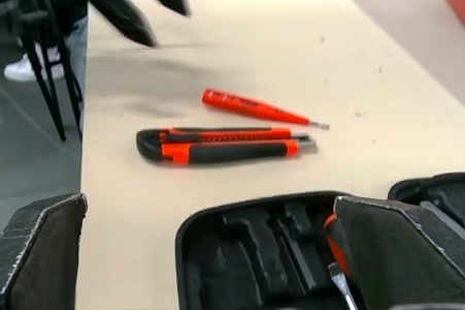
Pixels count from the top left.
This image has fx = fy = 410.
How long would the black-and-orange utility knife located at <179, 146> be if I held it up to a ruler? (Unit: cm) ~15cm
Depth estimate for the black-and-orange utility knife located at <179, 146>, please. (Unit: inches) ~13in
